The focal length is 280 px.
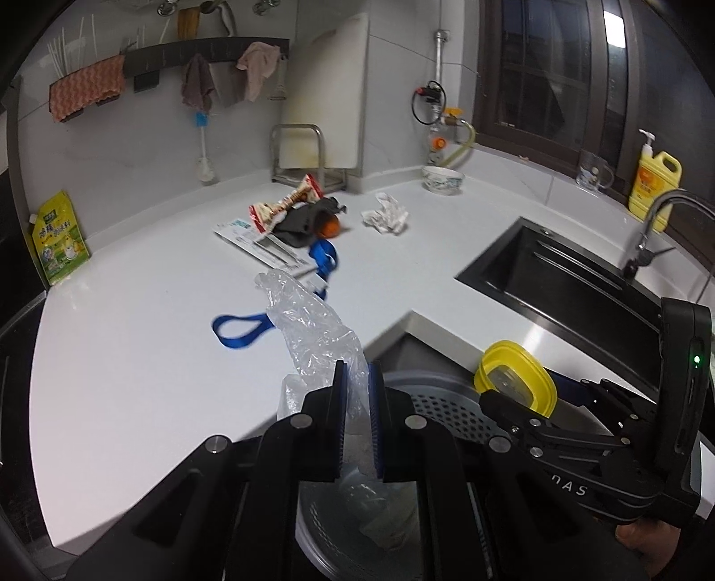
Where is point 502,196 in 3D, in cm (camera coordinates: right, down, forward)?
(41.4, -29.3, 66.4)

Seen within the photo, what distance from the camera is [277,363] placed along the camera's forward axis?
0.235m

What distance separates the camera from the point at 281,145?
2.050 ft

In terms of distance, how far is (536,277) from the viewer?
58.9cm

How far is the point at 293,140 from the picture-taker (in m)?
0.583

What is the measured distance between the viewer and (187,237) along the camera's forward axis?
427mm

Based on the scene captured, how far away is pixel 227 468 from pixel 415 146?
2.728ft

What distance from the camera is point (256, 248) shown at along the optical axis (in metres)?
0.359

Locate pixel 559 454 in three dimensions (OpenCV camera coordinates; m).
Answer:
(0.095, 0.073, 0.087)

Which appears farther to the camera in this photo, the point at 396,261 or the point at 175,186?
the point at 175,186

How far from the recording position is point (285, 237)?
1.272 ft

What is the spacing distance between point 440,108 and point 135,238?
0.849 metres

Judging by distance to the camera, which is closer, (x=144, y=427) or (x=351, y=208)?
(x=144, y=427)

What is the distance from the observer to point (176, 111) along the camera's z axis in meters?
0.404

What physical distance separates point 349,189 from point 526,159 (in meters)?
0.548

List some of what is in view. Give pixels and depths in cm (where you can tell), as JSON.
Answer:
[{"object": "white countertop", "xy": [135, 358], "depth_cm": 21.5}, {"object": "crumpled white paper", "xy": [386, 215], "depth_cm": 43.0}, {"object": "blue strap", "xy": [241, 328], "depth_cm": 26.4}, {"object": "red snack wrapper", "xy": [285, 204], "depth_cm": 37.8}, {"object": "crumpled clear plastic bag", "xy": [313, 326]}, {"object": "grey perforated bin", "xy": [447, 406], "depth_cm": 32.3}]

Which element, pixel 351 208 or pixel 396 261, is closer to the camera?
pixel 396 261

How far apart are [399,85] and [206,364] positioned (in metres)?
0.711
